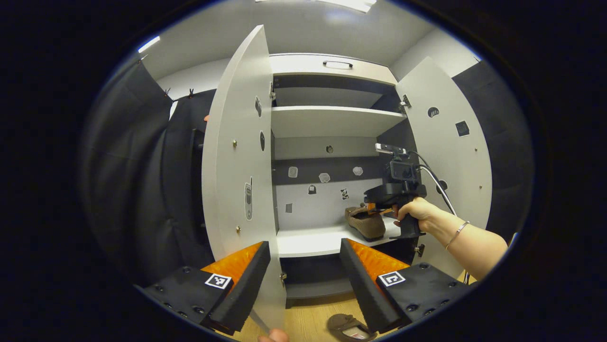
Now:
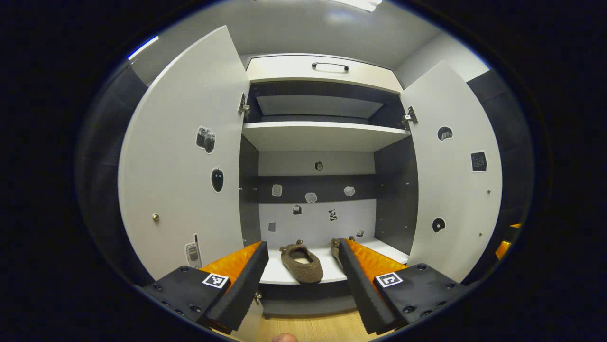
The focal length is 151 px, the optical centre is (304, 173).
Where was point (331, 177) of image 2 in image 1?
[341, 159]
